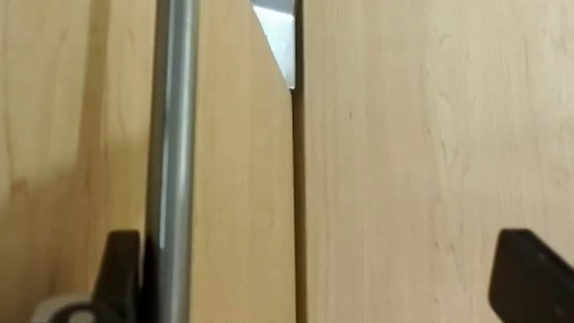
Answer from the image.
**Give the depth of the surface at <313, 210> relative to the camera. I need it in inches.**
~19.2 in

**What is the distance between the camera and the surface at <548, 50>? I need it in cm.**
~66.6 cm

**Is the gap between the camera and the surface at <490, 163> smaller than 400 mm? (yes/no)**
no

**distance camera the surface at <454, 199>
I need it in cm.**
~55.4 cm

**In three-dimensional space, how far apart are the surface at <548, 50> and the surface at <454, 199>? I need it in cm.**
~21.1 cm

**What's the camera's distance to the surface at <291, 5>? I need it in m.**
~0.526 m

